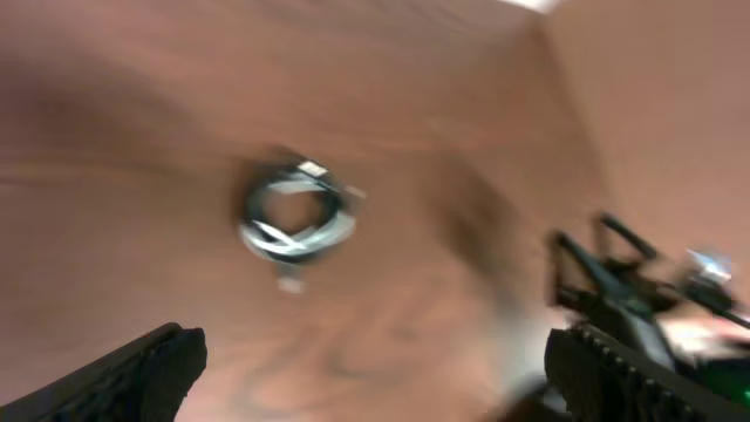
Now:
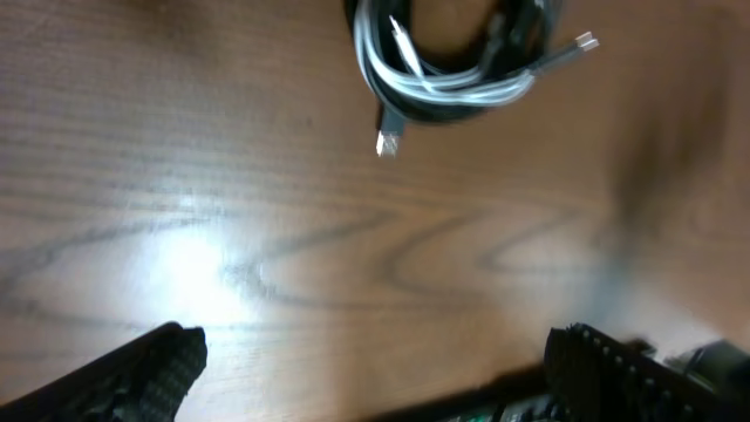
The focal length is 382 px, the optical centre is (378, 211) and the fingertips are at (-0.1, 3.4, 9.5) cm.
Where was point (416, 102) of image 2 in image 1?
[299, 255]
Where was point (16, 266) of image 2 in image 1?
out of view
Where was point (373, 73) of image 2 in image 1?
[259, 249]
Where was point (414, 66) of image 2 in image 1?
[281, 237]
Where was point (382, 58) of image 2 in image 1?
[265, 241]
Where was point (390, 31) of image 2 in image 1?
[259, 227]
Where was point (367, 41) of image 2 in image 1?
[249, 236]
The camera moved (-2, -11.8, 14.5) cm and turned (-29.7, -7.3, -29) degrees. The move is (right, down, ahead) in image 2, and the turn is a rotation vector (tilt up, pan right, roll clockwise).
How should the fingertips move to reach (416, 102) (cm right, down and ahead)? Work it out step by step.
Same point in image 1: (299, 255)
Lens distortion: small
With the camera's turn undone = (299, 255) rotated by (29.7, 7.3, 29) degrees = (383, 21)
Parallax in y = 21 − 102 = -81 px
Pixels from centre = 21 − 211 = -190 px
Depth = (focal length × move down − pixels from centre × move ahead) / parallax = (382 × (-11.8) − (-190) × 14.5) / (-81) = (-4507.6 − (-2755)) / (-81) = -1752.6 / (-81) = 21.6 cm
Right of the camera = (x − centre x) × depth / focal length = (416 − 378) × 21.6 / 382 = 2.1 cm
Down from the camera = (y − centre y) × depth / focal length = (102 − 211) × 21.6 / 382 = -6.2 cm
From the fingertips = (right, down, depth) − fingertips = (2.1, -6.2, 21.6) − (-0.1, 3.4, 9.5) = (2.2, -9.6, 12.1) cm
Between the fingers? no
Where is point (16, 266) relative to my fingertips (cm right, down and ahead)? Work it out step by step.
Same point in image 1: out of view, so can't triangulate
Depth by eye ≈ 17.4 cm
Right of the camera ≈ -16.7 cm
Down from the camera ≈ 2.5 cm
From the fingertips = (right, down, depth) − fingertips = (-16.7, 2.5, 17.4) − (-0.1, 3.4, 9.5) = (-16.6, -0.9, 7.9) cm
Between the fingers? no
